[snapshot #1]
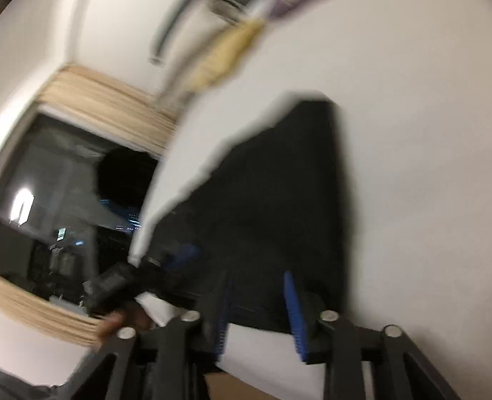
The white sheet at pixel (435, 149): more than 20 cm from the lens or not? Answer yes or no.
no
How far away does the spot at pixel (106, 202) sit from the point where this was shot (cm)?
180.0 cm
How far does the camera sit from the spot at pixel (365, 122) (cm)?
19.4 cm
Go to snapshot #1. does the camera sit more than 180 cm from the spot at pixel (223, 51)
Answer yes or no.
no
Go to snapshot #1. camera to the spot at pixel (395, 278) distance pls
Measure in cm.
11.9 cm
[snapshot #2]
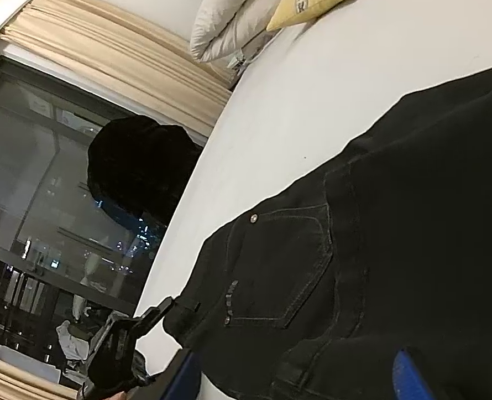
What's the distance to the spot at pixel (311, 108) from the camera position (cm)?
56.1 cm
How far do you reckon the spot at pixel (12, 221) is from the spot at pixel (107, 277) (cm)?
95.1 cm
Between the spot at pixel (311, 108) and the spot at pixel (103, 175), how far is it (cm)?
161.2 cm
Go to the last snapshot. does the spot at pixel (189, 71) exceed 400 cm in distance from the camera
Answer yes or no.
no
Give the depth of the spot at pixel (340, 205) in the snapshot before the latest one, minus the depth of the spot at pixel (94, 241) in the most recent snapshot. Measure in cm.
-236.3 cm
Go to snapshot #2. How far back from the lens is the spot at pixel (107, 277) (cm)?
252.7 cm
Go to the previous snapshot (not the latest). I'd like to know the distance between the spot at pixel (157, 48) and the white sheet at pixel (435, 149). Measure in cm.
243.2 cm
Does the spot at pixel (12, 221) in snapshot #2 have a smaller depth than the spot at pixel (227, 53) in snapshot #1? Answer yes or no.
no
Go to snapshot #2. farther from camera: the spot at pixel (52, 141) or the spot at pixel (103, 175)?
the spot at pixel (52, 141)
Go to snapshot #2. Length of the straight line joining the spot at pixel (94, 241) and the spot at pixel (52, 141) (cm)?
92.9 cm
